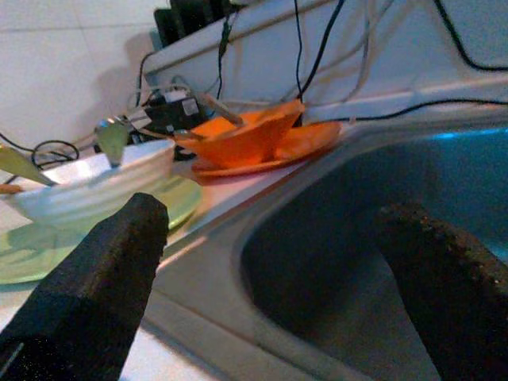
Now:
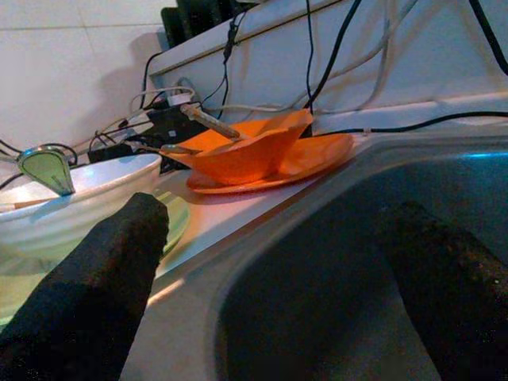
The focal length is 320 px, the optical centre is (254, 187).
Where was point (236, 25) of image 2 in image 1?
[230, 24]
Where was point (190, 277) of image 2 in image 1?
[210, 235]
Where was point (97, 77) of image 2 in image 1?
[93, 76]
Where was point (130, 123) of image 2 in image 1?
[130, 118]
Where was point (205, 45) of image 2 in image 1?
[199, 44]
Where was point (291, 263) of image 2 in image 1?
[292, 227]
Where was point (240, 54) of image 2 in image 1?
[234, 51]
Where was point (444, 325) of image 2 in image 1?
on the gripper
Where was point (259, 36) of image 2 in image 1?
[250, 35]
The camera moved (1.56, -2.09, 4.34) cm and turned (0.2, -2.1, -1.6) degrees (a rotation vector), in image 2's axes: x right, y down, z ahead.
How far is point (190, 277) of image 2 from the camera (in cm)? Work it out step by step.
In image 1: (210, 235)
Lens distortion: small
Corrected for the turn = (210, 235) rotated by (-0.2, 2.1, 1.6) degrees = (221, 235)
Shift in y = 235 − 277 = -42 px
Pixels from centre = 235 − 187 = 48 px
Depth = (focal length × move down − pixels from centre × move ahead) ÷ shift = (320 × (-2.09) − 48 × 4.34) ÷ (-42) = (-668.8 − 208.32) ÷ (-42) = -877.12 ÷ (-42) = 20.9 cm
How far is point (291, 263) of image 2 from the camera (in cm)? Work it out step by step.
In image 1: (292, 227)
Lens distortion: small
Corrected for the turn = (292, 227) rotated by (-0.2, 2.1, 1.6) degrees = (303, 230)
Shift in y = 230 − 263 = -33 px
Pixels from centre = 230 − 187 = 43 px
Depth = (focal length × move down − pixels from centre × move ahead) ÷ shift = (320 × (-2.09) − 43 × 4.34) ÷ (-33) = (-668.8 − 186.62) ÷ (-33) = -855.42 ÷ (-33) = 25.9 cm
